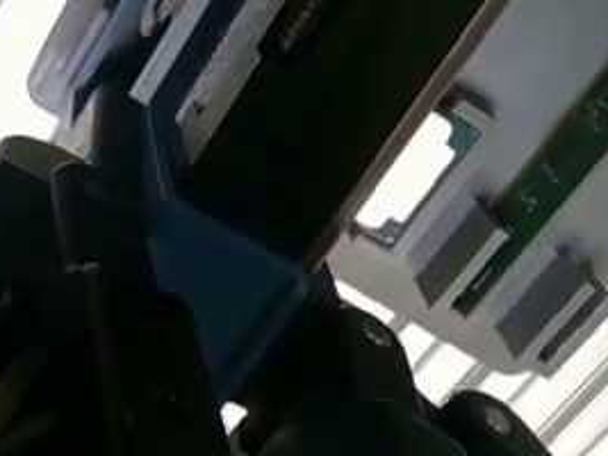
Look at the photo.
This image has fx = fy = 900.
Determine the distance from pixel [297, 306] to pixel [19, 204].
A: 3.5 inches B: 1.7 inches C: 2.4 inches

B

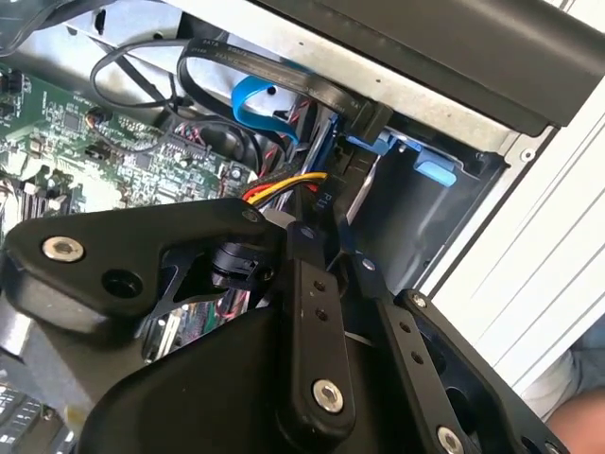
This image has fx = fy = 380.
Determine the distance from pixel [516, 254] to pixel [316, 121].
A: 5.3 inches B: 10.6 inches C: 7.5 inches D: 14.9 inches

B

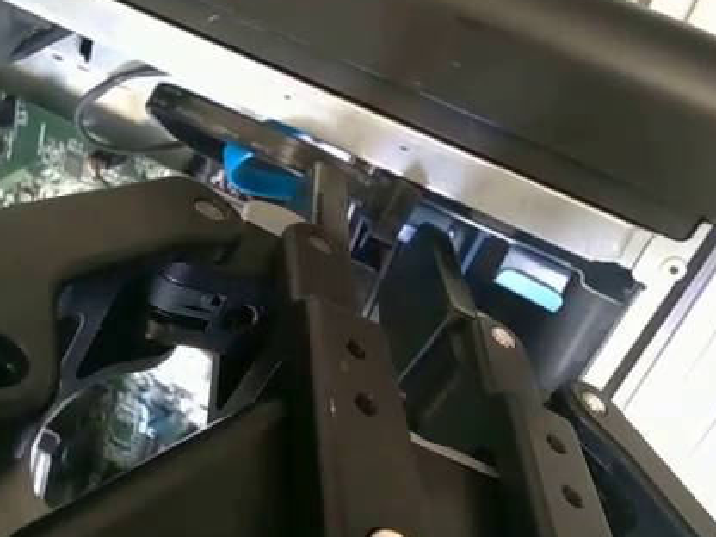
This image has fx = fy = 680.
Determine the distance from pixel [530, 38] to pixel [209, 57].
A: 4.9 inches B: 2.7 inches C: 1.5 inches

B

